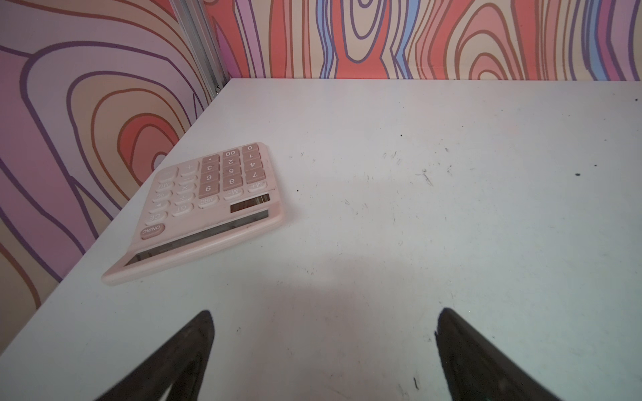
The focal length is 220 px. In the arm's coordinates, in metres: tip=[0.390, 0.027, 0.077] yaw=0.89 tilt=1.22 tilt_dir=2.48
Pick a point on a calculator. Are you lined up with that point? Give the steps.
Calculator: at (208, 208)
Going straight down, the gripper lands at: (326, 358)
Gap right in the picture: about -0.096 m
Gap up in the picture: about 0.097 m
Picture right, in the arm's axes = (cos(yaw), sin(yaw)) = (cos(0.89), sin(0.89)) = (0.629, 0.777)
Picture up, in the arm's axes = (-sin(yaw), cos(yaw)) = (-0.777, 0.629)
Move = gap right * picture right + gap up * picture up = -0.096 * (0.629, 0.777) + 0.097 * (-0.777, 0.629) = (-0.136, -0.014) m
New position = tip + move = (0.390, 0.027) + (-0.136, -0.014) = (0.254, 0.013) m
Length of the move = sqrt((-0.136)^2 + (-0.014)^2) = 0.137 m
Lined up (within 0.02 m)? 0.137 >= 0.02, so no
